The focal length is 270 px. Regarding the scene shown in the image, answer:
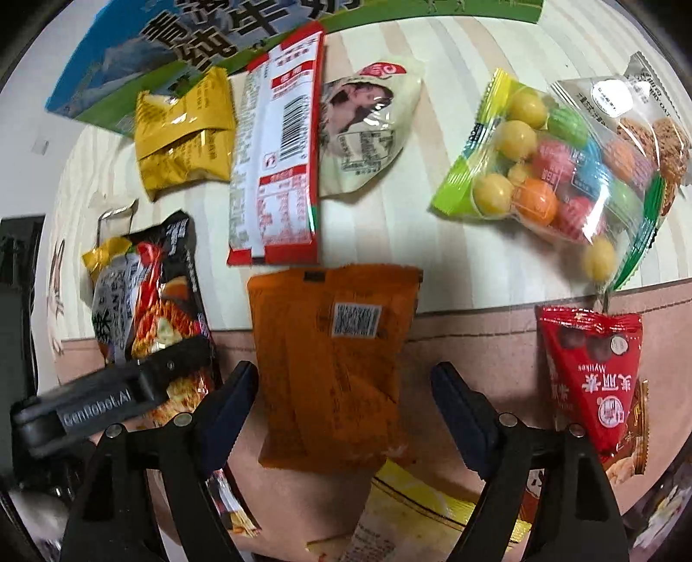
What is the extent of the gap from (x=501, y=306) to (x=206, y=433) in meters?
0.12

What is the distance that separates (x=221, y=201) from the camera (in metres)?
0.13

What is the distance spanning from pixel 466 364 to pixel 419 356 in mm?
22

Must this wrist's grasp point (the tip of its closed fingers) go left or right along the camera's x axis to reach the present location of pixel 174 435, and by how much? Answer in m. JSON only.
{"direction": "left", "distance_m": 0.051}

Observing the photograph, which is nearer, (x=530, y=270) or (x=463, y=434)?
(x=463, y=434)

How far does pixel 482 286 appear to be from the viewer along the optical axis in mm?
104

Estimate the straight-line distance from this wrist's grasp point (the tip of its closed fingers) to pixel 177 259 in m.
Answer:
0.11

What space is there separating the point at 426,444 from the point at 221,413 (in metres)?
0.10

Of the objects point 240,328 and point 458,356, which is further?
point 240,328

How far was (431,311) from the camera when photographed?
0.361ft

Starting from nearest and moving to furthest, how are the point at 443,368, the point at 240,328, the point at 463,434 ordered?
the point at 463,434
the point at 443,368
the point at 240,328

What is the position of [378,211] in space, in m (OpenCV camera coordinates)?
(0.015, -0.035, 0.112)

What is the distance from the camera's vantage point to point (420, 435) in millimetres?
112

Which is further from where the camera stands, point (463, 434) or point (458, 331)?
point (458, 331)

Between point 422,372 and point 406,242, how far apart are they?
0.189 feet

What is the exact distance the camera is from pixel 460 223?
104 mm

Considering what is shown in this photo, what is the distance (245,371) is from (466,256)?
0.10 metres

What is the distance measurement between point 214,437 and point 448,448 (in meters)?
0.11

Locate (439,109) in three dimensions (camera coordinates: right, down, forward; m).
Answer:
(0.046, -0.087, 0.099)

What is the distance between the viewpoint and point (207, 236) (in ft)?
0.45

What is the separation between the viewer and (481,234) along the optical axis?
0.336ft

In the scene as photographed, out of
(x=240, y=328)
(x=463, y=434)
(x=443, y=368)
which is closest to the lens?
(x=463, y=434)

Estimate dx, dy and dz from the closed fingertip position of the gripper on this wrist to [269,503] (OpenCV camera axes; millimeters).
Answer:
(-52, 109, 7)

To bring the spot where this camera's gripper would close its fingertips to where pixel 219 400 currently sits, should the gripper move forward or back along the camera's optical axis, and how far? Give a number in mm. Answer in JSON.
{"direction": "back", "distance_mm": 48}

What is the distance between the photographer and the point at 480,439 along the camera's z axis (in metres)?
0.06

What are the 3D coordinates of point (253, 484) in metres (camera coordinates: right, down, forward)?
(-0.060, 0.129, 0.138)

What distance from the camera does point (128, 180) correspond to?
15.4 centimetres
